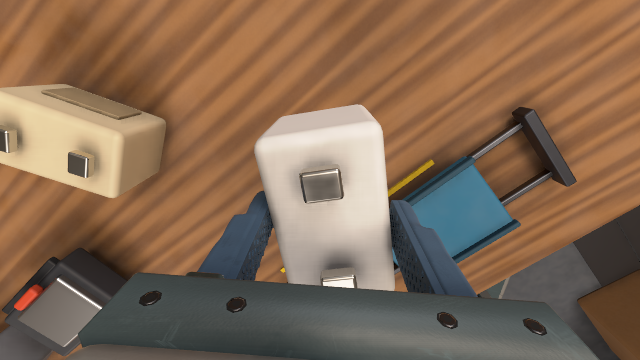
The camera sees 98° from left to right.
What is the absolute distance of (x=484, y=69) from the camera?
9.76 inches

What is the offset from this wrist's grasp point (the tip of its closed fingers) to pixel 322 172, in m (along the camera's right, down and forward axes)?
(-0.006, -0.021, -0.047)

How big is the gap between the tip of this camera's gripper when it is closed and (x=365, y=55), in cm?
15.7

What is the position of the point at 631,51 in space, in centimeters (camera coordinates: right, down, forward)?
(26.8, -11.1, 23.9)

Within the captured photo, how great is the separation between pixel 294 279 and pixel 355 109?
0.10 metres

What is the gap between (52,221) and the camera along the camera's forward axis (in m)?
0.32

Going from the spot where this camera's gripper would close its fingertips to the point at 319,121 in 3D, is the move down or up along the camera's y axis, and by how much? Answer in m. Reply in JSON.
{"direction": "up", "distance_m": 0.048}

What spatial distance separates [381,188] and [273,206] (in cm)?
5.2

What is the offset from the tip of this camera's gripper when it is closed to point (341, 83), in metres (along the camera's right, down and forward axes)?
(0.013, -0.107, 0.093)

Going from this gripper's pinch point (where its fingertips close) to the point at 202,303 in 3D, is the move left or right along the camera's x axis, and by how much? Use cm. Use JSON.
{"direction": "left", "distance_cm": 3.5}

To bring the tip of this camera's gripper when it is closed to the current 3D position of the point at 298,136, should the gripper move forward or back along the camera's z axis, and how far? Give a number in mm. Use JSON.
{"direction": "back", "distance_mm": 39}

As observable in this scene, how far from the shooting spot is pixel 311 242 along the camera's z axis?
0.465ft

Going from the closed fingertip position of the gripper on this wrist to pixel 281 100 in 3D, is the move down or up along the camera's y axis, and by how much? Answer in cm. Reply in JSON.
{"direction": "up", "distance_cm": 9.3}

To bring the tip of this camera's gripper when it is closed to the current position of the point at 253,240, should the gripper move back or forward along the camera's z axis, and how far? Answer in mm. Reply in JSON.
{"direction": "back", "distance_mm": 49}

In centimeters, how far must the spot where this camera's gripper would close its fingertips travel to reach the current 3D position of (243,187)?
16.2

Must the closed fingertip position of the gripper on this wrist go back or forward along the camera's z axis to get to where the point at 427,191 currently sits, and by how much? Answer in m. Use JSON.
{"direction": "forward", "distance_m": 0.096}

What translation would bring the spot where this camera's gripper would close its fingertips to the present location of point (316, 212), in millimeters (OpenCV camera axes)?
(-9, -2, -28)

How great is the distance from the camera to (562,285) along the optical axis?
1.30m

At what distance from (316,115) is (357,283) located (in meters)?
0.10

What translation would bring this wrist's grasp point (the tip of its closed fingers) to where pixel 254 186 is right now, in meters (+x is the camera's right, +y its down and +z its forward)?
(-0.077, -0.011, 0.134)
